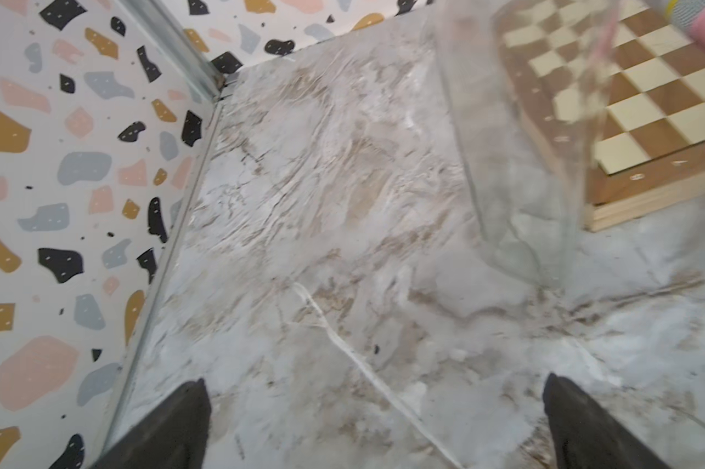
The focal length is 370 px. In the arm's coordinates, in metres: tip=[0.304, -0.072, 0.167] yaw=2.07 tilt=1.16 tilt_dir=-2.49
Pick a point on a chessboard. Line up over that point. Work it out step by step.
Chessboard: pixel (692, 133)
Where the gripper would land: (461, 452)
Offset right in the picture ≈ 0.175 m
Offset up in the picture ≈ 0.153 m
Picture right, in the arm's axes = (cos(yaw), sin(yaw)) = (cos(2.07), sin(2.07)) = (-0.479, 0.878)
Picture up, in the arm's axes = (-sin(yaw), cos(yaw)) = (-0.878, -0.479)
Move = offset right × picture right + offset up × picture up = 0.175 × (-0.479, 0.878) + 0.153 × (-0.878, -0.479) = (-0.218, 0.080) m
Target = tip + move = (0.304, -0.072) + (-0.218, 0.080) = (0.086, 0.008) m
Length of the move = √((-0.218)² + 0.080²) = 0.232 m
Already lined up (within 0.02 m)? 0.232 ≥ 0.02, so no
